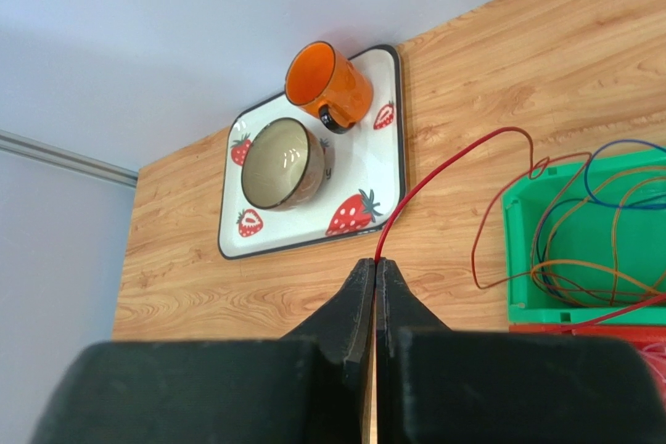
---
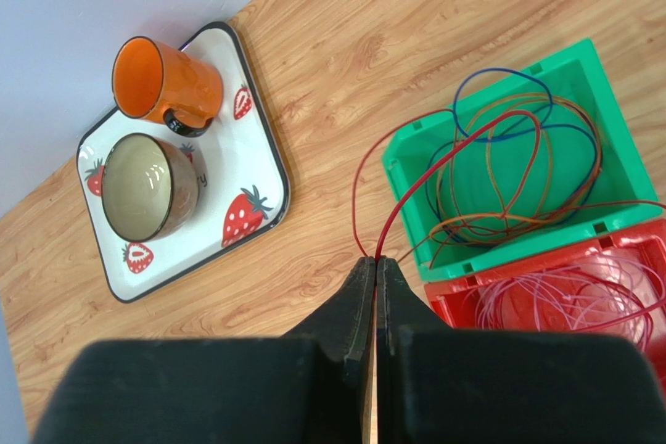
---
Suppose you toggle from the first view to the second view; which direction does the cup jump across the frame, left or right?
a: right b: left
b
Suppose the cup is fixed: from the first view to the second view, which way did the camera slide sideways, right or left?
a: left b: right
b
